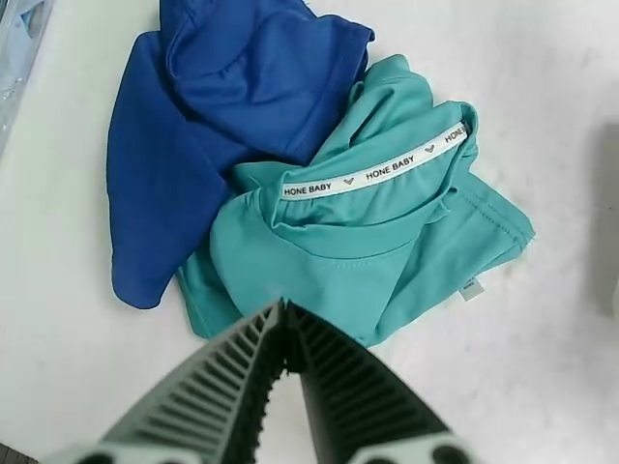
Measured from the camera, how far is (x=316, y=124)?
11.01 inches

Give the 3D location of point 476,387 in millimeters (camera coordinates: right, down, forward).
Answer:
(104, 98, 277)

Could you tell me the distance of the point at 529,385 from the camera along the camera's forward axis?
27.1 centimetres

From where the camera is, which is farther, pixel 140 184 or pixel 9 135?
pixel 9 135

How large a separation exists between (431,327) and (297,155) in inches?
5.53

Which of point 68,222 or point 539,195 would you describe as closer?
point 539,195

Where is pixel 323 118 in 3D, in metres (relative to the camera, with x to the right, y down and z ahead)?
(0.008, -0.073, 0.281)

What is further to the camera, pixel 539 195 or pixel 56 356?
pixel 56 356

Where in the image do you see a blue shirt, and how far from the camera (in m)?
(213, 107), 0.273 m

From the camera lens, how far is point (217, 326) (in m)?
0.303

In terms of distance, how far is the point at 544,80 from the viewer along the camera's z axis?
28.2 cm

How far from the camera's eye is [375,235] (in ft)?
0.815

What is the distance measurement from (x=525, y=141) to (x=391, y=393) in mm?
243

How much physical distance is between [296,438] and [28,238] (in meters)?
0.260

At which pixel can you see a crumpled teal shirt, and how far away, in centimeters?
(368, 242), 24.9 centimeters

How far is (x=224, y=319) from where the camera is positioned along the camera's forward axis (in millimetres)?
300

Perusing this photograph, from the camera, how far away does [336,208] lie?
247mm

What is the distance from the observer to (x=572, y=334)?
0.880ft

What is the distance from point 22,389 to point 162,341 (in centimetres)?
12.5
